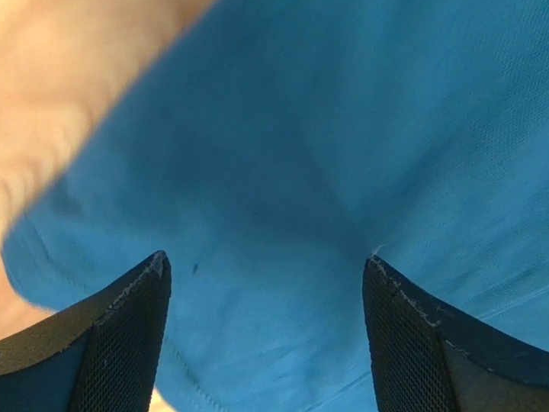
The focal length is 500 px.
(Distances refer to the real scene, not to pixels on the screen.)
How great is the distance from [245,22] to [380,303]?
0.266 feet

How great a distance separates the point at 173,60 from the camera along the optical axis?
0.14 m

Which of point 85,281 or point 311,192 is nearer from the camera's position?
point 311,192

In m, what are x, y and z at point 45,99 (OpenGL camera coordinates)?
(-0.072, 0.034, -0.154)

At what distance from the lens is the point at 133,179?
0.16 meters

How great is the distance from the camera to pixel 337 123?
14.2cm

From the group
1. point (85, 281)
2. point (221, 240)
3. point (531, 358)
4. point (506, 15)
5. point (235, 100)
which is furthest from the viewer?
point (85, 281)

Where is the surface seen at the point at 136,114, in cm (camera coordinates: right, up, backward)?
(-4.2, 2.8, -15.1)

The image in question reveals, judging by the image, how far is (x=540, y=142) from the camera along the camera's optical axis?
134mm

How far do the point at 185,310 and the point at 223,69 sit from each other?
95 mm

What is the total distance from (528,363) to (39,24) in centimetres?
14.8

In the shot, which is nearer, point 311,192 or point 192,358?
point 311,192

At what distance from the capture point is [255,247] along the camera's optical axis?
169 mm

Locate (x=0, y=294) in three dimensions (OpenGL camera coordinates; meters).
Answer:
(-0.115, -0.037, -0.205)

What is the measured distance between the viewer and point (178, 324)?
0.637ft

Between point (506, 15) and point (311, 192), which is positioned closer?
point (506, 15)

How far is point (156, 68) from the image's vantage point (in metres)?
0.14

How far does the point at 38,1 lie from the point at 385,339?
0.430 feet

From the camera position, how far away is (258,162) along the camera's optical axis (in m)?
0.15

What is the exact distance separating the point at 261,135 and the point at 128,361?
0.07 metres

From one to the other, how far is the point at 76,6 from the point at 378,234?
112 mm

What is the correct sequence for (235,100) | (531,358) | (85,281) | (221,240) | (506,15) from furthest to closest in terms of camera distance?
(85,281) → (221,240) → (235,100) → (506,15) → (531,358)

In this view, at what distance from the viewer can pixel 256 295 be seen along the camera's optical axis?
0.18 meters
